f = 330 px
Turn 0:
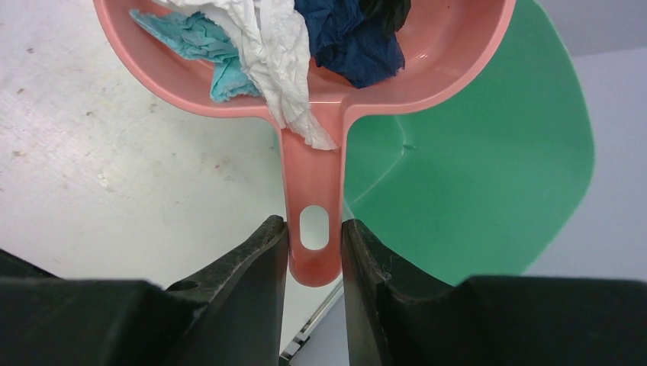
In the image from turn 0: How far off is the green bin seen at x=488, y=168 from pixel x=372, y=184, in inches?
About 7.0 in.
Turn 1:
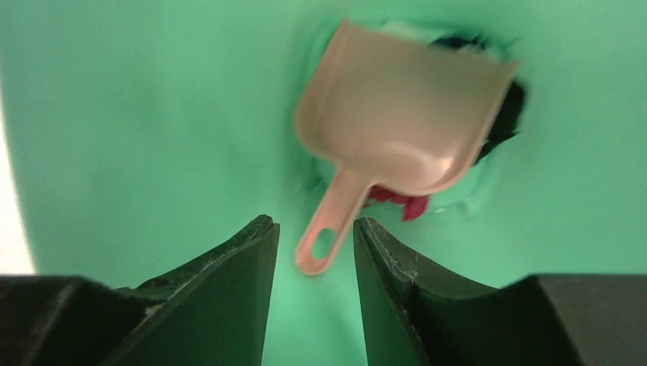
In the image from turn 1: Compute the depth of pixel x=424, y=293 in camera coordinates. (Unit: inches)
Somewhere near 2.4 in.
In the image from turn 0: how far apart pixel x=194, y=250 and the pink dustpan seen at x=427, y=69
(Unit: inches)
Roughly 15.4 in.
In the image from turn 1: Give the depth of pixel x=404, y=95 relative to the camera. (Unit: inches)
9.6 in or so.
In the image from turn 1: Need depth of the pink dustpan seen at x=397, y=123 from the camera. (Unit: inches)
Somewhere near 9.6 in.
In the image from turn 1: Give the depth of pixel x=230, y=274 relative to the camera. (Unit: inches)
The camera is 3.3 in from pixel x=230, y=274.
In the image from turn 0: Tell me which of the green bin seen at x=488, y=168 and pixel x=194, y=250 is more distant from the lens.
Pixel x=194, y=250 is further away.
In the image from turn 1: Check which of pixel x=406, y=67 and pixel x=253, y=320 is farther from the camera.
Probably pixel x=406, y=67.
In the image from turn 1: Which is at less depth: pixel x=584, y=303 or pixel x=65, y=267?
Pixel x=584, y=303, it seems.
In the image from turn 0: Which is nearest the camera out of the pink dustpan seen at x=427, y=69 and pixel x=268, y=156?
Closer: the pink dustpan seen at x=427, y=69
